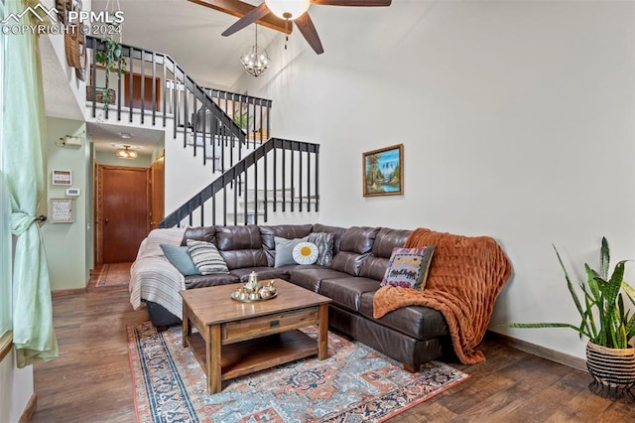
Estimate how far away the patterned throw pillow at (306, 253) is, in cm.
405.1
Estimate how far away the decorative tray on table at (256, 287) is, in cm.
246.1
